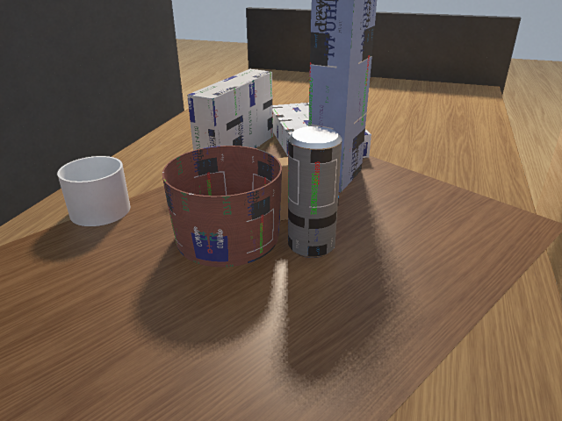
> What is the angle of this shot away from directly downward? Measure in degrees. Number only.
60
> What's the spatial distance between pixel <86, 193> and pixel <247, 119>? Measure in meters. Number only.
0.282
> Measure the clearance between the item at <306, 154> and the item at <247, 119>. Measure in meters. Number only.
0.202
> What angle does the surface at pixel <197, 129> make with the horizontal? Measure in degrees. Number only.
90
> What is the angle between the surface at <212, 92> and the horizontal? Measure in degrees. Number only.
1
